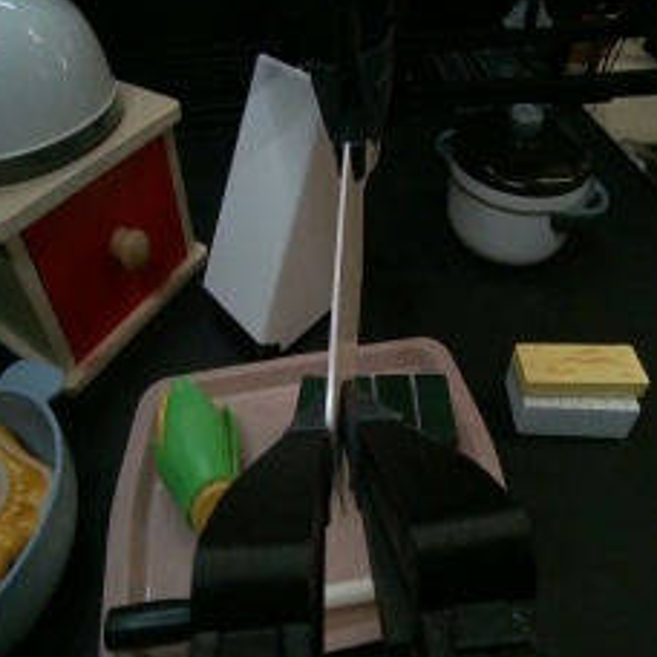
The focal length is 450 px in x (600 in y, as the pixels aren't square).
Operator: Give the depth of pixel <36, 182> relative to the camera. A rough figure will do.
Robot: 10 inches
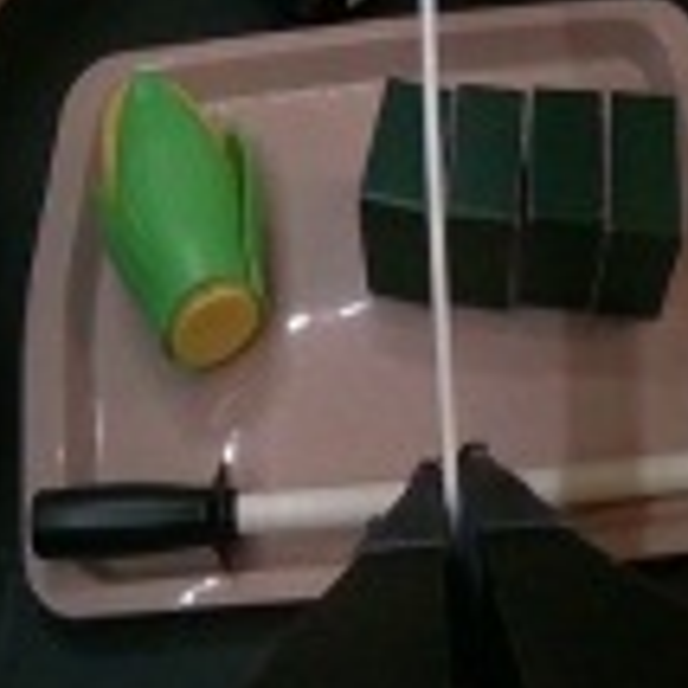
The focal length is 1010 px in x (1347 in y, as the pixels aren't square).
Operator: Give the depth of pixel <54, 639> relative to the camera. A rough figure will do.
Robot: 11 inches
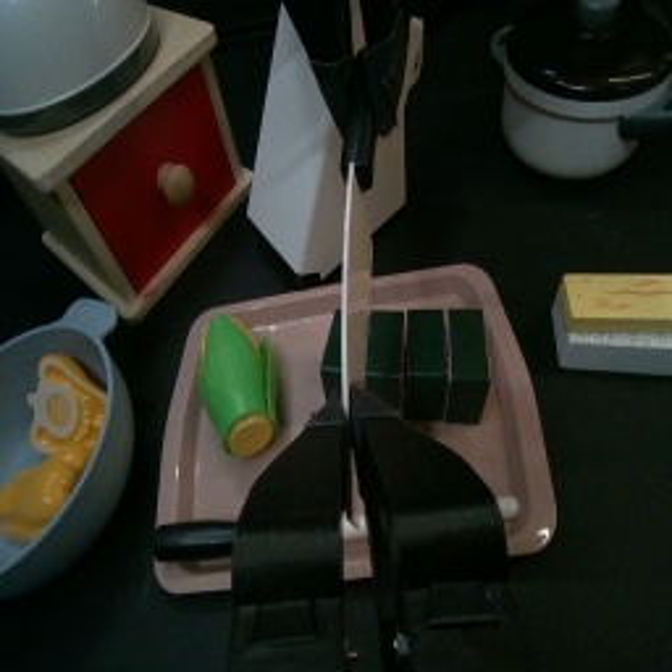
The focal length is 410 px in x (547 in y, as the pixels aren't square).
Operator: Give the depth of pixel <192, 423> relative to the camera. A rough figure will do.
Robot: 10 inches
